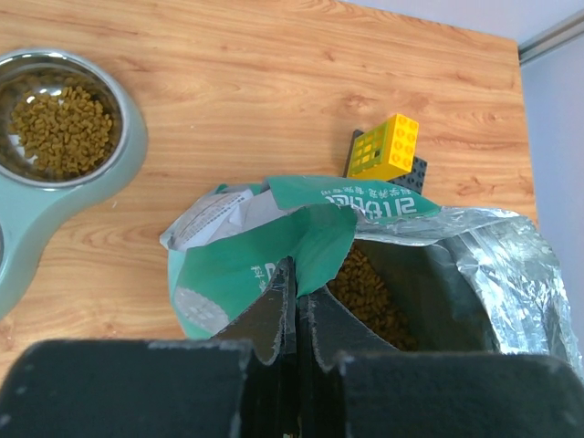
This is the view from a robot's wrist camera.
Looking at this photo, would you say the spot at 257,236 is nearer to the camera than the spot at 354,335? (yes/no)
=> No.
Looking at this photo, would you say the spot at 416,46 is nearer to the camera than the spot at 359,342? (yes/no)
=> No.
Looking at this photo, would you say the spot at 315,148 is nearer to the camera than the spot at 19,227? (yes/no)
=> No.
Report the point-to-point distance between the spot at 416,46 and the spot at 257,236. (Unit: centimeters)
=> About 57.2 cm, straight-line.
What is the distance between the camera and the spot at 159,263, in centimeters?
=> I'd say 44.2 cm.
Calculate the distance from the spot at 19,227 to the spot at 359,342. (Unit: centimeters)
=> About 37.3 cm.
